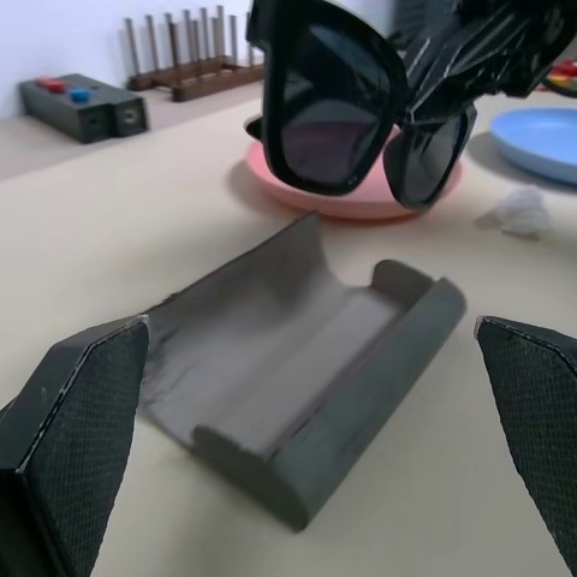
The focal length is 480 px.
1. will need to grip the white tissue, how wide is it
A: 33 mm
B: 104 mm
C: 58 mm
A
